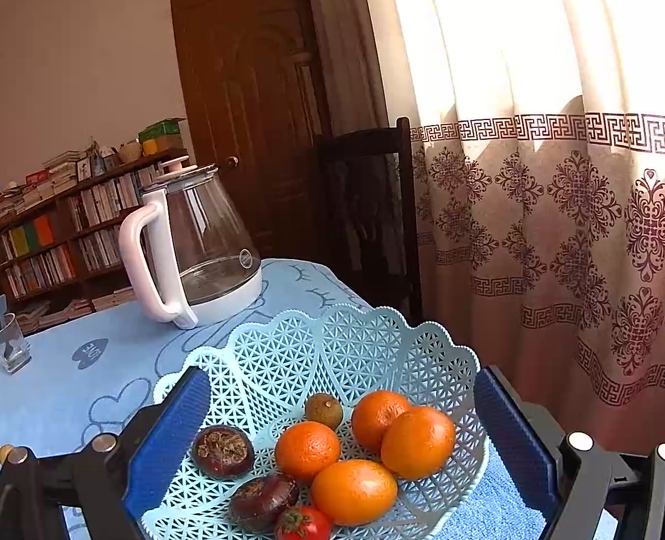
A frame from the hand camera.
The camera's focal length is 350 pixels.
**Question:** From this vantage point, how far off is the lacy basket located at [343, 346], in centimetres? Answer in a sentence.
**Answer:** From where the picture was taken, the lacy basket located at [343, 346] is about 26.8 centimetres away.

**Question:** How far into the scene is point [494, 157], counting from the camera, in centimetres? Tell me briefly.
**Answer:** From the lens, point [494, 157] is about 71.3 centimetres away.

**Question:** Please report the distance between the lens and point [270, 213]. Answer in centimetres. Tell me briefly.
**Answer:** Point [270, 213] sits 200.6 centimetres from the camera.

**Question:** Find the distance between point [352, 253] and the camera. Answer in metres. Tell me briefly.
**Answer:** The z-distance from the camera to point [352, 253] is 1.563 metres.

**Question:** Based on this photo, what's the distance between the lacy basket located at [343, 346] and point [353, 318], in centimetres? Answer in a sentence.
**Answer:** The direct distance between the lacy basket located at [343, 346] and point [353, 318] works out to 2.3 centimetres.

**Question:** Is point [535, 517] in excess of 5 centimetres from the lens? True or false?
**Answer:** True.

